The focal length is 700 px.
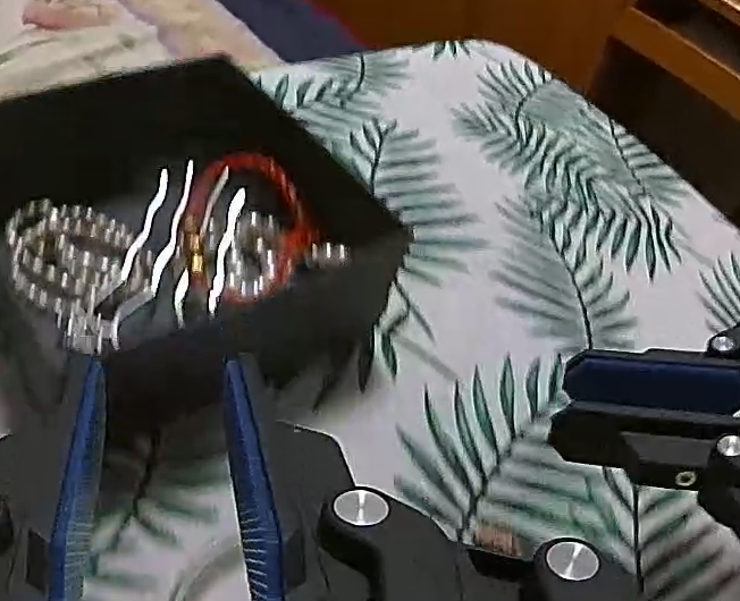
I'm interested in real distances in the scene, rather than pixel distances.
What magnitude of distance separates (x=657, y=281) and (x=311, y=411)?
0.210 metres

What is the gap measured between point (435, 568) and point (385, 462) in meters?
0.164

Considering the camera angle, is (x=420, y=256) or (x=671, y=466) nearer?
(x=671, y=466)

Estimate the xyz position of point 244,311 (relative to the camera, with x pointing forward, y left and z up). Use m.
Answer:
(0.196, 0.035, -0.003)

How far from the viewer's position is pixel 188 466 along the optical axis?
0.709 ft

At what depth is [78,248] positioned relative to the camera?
25.6 centimetres

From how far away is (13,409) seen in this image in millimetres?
208

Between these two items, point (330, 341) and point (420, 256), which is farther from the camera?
point (420, 256)

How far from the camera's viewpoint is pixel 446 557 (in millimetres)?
79

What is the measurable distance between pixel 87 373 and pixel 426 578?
0.067 m

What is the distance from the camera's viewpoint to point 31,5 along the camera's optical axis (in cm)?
96.4

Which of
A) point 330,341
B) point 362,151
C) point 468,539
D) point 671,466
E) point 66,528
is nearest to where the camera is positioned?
point 66,528

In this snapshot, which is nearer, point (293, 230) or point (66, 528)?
point (66, 528)

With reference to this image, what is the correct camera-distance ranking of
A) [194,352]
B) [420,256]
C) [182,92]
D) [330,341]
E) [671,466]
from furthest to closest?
[420,256] → [182,92] → [330,341] → [194,352] → [671,466]

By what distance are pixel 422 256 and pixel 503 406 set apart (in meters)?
0.081

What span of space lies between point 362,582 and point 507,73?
1.473 ft

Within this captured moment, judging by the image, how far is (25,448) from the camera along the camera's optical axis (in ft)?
0.294

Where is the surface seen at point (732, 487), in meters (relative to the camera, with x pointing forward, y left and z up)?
(0.148, -0.090, -0.046)

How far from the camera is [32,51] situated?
867 millimetres

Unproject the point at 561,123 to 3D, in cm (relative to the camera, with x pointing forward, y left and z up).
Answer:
(44.2, -13.1, 11.0)

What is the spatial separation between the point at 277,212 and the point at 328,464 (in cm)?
19.0

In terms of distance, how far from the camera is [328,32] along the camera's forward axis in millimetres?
1077

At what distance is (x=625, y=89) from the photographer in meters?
1.409
